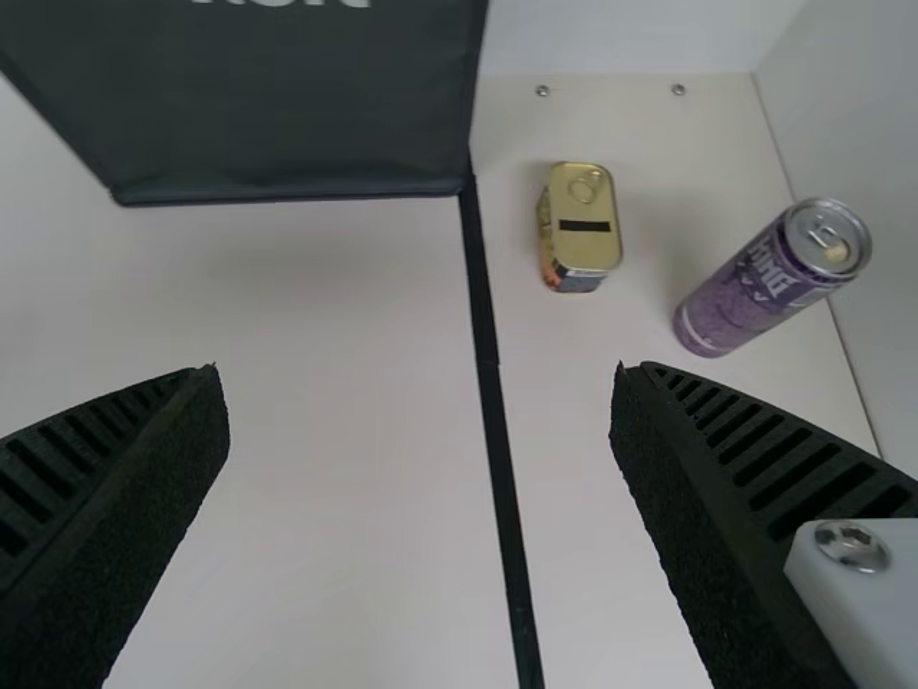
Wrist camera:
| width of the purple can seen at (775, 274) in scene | 5.5 centimeters |
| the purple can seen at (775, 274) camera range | 34.9 centimeters |
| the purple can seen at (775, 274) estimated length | 15.4 centimeters |
